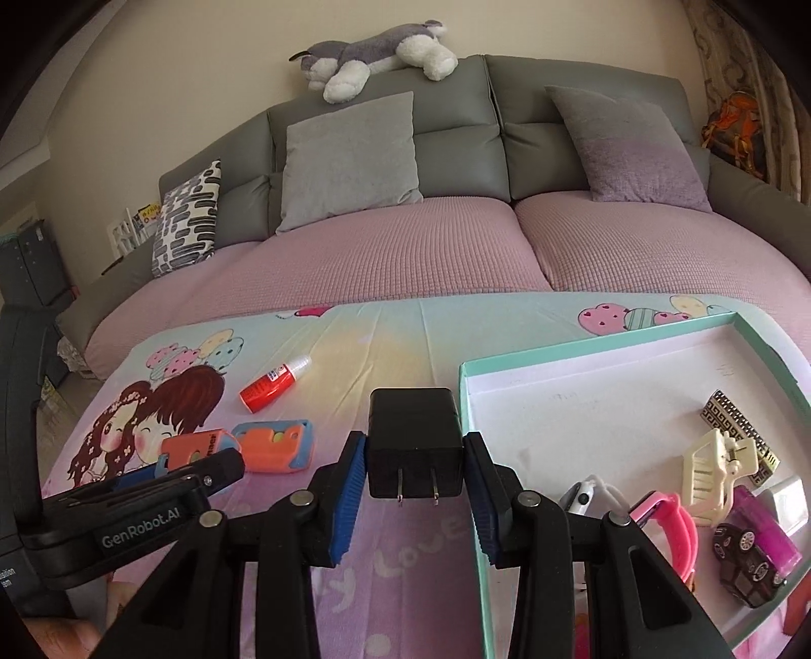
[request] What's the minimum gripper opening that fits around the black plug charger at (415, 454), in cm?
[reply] 3.5 centimeters.
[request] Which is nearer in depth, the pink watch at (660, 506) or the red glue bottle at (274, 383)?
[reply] The pink watch.
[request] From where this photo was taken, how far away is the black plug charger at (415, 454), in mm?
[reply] 108 millimeters.
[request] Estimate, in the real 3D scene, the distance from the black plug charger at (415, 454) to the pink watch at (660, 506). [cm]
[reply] 12.0 centimeters.
